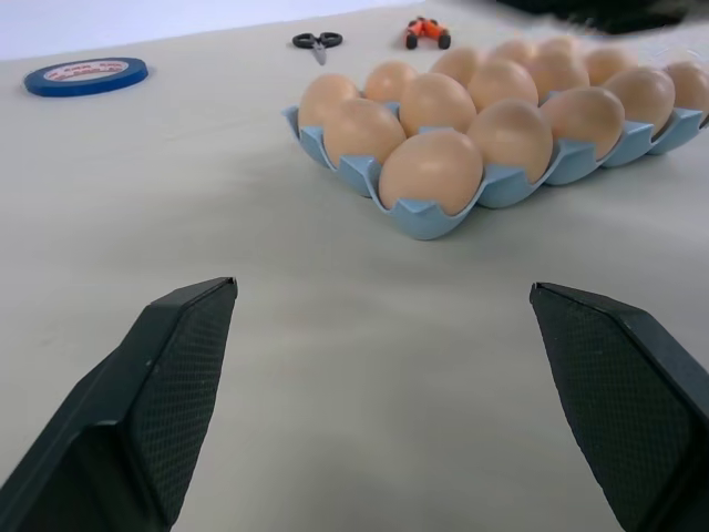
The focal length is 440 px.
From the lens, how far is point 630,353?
6.8 centimetres

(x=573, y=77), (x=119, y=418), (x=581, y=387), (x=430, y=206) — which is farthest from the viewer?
(x=573, y=77)

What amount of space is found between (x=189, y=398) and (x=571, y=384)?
0.234 ft

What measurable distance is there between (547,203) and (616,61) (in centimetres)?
12.0

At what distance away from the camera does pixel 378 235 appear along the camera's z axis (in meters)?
0.235

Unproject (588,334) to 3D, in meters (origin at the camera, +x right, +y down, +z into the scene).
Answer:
(0.044, 0.013, 0.080)

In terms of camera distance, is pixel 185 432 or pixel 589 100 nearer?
pixel 185 432

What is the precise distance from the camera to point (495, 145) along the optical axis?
0.207 metres

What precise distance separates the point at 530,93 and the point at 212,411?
0.240 m

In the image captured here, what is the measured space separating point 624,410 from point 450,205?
0.140m

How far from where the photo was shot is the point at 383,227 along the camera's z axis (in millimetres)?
240

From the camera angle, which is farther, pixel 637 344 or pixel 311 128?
pixel 311 128

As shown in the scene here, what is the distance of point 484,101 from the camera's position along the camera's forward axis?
24.3cm

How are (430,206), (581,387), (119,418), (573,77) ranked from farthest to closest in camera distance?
(573,77), (430,206), (581,387), (119,418)

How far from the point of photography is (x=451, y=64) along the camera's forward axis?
0.887ft

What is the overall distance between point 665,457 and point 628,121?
23.9 centimetres

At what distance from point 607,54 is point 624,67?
0.015m

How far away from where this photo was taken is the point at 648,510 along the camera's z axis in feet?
0.205

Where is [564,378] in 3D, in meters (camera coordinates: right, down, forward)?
(0.043, 0.023, 0.087)

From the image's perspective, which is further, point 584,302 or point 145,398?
point 584,302

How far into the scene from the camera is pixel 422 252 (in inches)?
8.75

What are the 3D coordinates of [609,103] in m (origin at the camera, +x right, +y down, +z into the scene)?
(0.131, -0.083, 0.219)

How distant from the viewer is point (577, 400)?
81 mm
